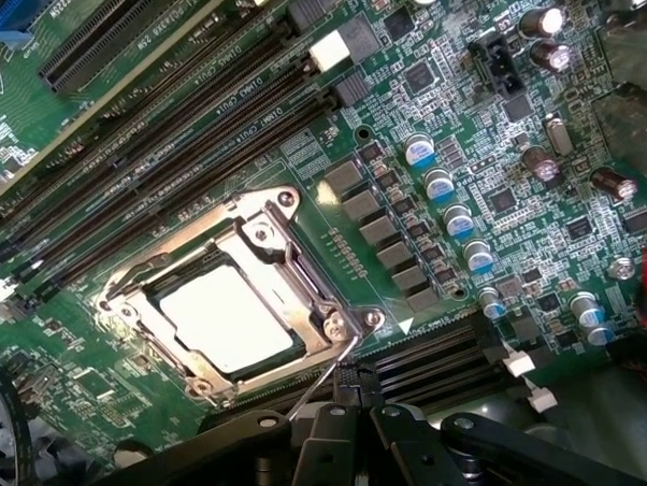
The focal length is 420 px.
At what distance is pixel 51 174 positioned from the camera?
14.4cm

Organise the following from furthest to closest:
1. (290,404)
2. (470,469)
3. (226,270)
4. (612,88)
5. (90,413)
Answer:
(90,413), (290,404), (226,270), (612,88), (470,469)

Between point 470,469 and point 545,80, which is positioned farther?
point 545,80

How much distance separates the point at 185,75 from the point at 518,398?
15.2 cm

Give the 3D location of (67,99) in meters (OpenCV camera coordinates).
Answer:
(-0.081, -0.045, 0.133)

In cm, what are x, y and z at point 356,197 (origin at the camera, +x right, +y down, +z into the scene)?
(1.0, -1.4, 13.0)

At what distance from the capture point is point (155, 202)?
146 millimetres

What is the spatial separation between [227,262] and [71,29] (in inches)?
3.29

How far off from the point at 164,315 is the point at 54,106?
0.266 feet

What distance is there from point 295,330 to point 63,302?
0.10 meters

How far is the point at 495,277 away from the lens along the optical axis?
0.476ft

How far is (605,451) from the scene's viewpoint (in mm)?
140

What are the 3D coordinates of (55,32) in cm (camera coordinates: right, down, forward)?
(-7.9, -6.2, 12.4)

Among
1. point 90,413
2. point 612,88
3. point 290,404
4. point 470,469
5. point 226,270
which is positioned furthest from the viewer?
point 90,413

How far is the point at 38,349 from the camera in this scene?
0.19 metres

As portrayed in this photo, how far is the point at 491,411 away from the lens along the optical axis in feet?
0.57

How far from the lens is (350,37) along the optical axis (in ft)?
0.35

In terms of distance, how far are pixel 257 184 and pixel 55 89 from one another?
0.06 meters

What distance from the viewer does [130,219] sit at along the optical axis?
0.494 feet

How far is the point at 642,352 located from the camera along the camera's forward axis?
148 millimetres

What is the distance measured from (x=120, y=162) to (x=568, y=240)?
0.15 meters

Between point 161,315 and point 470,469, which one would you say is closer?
point 470,469

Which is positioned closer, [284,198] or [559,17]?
[559,17]
